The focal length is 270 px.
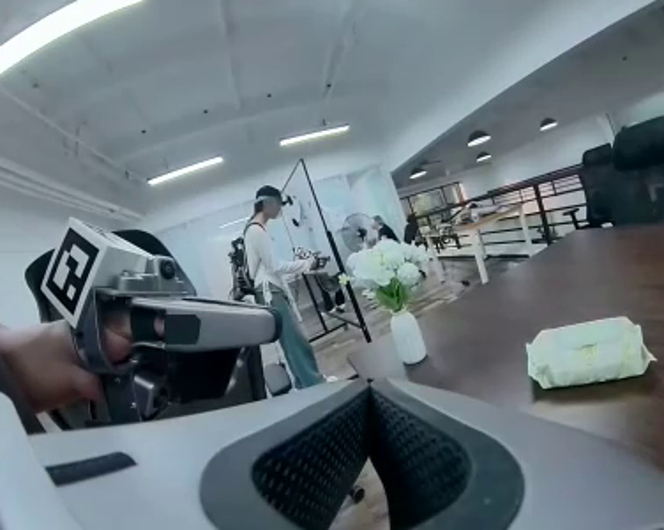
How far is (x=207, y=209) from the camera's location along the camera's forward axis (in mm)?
4708

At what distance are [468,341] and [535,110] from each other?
6023mm

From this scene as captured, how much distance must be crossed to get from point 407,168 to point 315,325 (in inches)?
140.78

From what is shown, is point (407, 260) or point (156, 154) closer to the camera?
point (407, 260)

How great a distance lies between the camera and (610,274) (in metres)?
0.47

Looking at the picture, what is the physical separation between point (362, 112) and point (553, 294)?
17.360 ft

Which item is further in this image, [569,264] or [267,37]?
[267,37]

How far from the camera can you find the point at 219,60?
9.290 feet

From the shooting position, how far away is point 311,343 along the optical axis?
336.6 centimetres

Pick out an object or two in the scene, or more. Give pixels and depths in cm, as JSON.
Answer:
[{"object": "wipes pack", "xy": [587, 352], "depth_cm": 26.1}]

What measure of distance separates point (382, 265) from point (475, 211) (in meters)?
2.87

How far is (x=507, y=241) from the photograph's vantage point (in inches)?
138.13

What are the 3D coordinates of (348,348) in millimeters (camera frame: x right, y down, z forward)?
(161, 880, 2726)

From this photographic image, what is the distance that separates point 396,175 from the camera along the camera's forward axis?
5.19m

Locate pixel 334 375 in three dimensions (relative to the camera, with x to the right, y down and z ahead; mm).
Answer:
(6, 973, 2268)

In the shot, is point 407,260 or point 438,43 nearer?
point 407,260

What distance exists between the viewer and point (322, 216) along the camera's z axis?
6.212ft

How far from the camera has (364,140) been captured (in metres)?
4.92
